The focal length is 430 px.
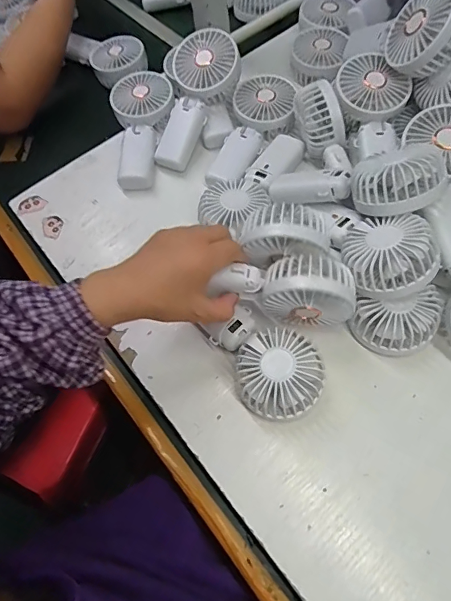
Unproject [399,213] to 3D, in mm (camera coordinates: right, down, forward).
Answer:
(165, -83, 408)

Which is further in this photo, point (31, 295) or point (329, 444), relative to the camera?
point (329, 444)

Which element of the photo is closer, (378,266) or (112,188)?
(378,266)

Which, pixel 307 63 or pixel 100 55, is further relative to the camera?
pixel 100 55

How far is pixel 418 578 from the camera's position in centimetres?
35.4

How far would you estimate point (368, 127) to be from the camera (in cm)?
50.8

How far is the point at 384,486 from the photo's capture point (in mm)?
384

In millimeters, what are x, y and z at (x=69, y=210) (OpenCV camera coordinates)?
(-207, -119, 570)

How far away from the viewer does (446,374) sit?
42.7 cm

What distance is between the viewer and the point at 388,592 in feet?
1.153

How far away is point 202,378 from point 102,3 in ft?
2.975

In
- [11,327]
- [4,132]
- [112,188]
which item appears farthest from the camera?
[4,132]

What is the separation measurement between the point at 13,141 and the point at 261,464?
0.618 metres

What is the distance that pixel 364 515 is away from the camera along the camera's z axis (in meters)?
0.377

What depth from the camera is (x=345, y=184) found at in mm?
454

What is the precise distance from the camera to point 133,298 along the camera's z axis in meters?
0.356

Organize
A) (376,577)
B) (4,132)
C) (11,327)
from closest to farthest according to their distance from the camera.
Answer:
1. (11,327)
2. (376,577)
3. (4,132)

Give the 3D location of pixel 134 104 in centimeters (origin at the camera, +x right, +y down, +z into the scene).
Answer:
(-12.9, -27.7, 60.7)

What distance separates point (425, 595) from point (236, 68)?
1.990 feet

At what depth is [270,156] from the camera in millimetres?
551

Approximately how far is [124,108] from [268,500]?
534 mm

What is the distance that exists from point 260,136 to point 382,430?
1.286 ft

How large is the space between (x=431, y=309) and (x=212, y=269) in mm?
219
